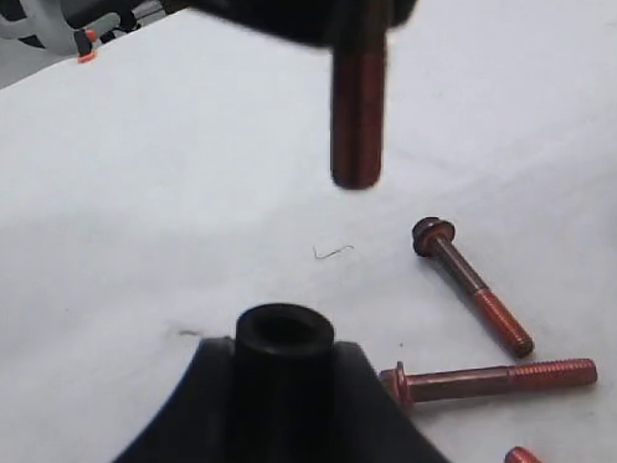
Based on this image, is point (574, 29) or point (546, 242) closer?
point (546, 242)

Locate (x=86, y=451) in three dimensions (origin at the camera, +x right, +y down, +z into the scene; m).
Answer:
(-0.095, 0.094, 0.259)

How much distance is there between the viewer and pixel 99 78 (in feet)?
1.764

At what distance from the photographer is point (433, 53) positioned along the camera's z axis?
0.404 meters

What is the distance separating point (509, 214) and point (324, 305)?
95 millimetres

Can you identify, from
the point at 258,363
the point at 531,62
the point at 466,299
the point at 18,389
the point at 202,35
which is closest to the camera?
the point at 258,363

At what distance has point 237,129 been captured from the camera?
410 mm

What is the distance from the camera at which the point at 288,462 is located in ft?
0.346

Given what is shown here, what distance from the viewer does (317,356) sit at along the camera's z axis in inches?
4.01

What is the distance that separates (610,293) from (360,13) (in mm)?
192

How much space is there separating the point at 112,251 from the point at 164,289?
5.7cm

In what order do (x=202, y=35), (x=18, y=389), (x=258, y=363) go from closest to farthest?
(x=258, y=363) < (x=18, y=389) < (x=202, y=35)

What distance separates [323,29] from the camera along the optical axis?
9.5 centimetres

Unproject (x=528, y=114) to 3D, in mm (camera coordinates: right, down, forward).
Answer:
(117, -62, 332)

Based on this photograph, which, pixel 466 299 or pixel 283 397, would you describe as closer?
pixel 283 397

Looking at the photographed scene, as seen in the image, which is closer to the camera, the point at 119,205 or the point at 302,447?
the point at 302,447

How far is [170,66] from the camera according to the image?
51.3cm

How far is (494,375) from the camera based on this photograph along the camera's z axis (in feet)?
0.745

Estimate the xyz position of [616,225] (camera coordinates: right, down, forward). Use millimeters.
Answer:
(129, -3, 264)

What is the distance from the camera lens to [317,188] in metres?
0.341

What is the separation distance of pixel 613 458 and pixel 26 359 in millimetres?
265

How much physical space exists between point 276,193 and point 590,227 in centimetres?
16.2
